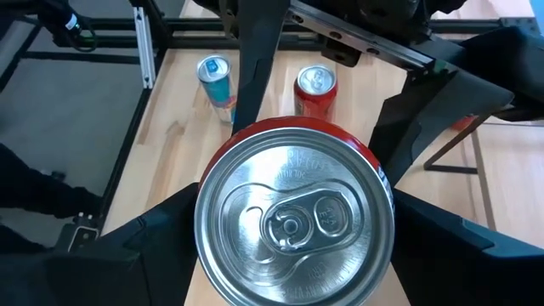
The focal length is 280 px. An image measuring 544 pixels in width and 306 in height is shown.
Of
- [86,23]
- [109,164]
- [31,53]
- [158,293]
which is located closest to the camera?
[158,293]

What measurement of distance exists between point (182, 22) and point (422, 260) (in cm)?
68.8

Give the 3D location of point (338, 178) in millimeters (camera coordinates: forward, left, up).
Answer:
(77, -19, -7)

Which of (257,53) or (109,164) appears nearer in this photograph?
(257,53)

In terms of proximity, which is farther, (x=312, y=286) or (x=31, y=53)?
(x=31, y=53)

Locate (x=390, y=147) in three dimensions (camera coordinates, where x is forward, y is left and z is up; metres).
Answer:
(0.132, -0.057, 0.002)

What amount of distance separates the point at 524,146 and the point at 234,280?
36.8 cm

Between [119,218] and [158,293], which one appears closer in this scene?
[158,293]

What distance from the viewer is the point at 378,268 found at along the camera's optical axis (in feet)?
0.246

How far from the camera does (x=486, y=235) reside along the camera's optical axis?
0.066 meters

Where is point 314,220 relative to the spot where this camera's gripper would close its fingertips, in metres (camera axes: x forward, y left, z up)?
(-0.032, -0.001, -0.001)

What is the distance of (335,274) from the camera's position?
76mm

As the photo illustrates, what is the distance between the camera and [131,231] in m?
0.068

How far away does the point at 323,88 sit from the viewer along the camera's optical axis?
1.283 ft

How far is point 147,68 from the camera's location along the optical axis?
568 millimetres

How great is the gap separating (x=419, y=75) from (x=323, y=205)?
4.05 inches

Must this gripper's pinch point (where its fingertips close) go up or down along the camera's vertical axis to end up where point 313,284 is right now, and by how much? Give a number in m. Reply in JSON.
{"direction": "down", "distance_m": 0.018}

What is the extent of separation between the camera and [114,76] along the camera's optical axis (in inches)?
69.10

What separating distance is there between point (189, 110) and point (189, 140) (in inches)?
2.70

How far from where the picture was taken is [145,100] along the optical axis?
0.567m

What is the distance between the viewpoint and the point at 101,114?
1625 mm

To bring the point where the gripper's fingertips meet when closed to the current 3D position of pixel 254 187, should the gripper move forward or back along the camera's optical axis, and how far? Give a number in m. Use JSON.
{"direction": "back", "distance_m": 0.031}

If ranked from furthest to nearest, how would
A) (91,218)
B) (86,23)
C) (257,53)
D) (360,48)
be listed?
(86,23) > (91,218) > (360,48) > (257,53)

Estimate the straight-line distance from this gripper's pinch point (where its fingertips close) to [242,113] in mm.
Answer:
45

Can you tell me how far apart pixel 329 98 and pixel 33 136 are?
1904 mm

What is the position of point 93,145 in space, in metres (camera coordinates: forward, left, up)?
(1.530, 0.981, 0.030)

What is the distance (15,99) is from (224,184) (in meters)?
2.353
